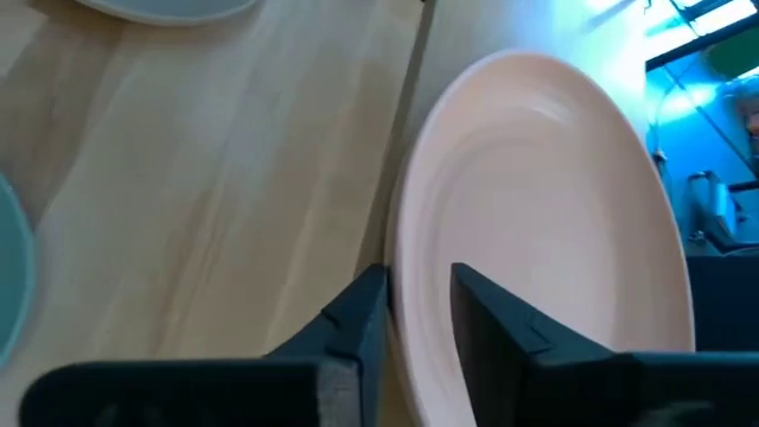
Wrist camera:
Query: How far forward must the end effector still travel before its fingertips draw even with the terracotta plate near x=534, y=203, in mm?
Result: 79 mm.
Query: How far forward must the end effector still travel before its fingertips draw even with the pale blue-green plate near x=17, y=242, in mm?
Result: 68 mm.
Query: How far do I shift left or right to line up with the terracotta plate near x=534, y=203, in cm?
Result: 6.1 cm right.
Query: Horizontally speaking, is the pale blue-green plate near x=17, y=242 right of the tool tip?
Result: No.
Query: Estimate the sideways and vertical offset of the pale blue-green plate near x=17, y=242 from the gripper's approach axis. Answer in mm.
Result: 185 mm left; 20 mm down.
